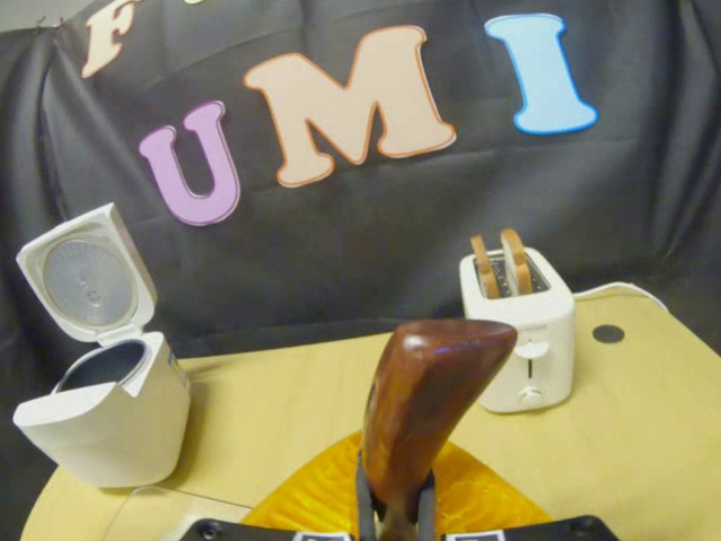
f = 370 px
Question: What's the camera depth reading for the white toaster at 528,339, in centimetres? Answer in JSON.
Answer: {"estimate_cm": 35.3}

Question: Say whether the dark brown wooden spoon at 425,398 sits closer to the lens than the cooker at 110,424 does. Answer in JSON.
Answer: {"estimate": true}

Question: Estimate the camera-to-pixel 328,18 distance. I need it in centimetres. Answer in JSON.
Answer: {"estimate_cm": 56.1}

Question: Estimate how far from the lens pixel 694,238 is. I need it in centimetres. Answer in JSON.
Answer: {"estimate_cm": 54.9}

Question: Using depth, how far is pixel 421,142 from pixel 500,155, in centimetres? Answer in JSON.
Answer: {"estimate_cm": 15.3}

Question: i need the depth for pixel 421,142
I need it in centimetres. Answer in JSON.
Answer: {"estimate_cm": 64.0}

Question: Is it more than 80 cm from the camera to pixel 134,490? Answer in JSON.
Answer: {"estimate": false}

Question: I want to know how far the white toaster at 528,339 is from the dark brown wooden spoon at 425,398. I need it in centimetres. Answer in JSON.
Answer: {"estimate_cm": 32.6}

